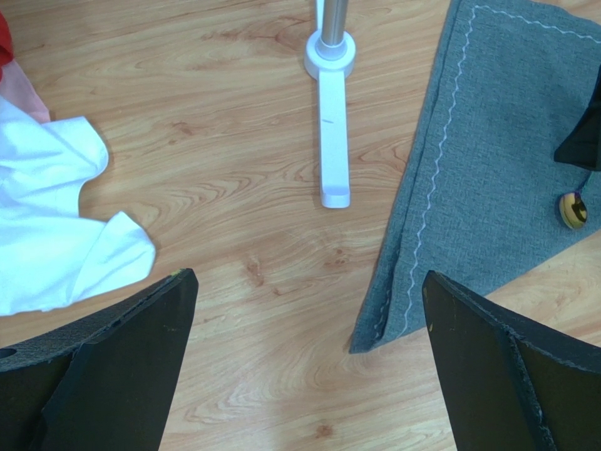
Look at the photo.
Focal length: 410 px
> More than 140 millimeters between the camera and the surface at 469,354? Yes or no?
No.
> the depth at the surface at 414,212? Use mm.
442 millimeters.
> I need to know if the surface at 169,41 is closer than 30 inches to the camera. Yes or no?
Yes.
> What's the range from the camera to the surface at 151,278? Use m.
0.420 meters.
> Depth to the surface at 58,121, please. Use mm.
435 millimeters.
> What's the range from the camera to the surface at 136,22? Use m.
0.491 meters.
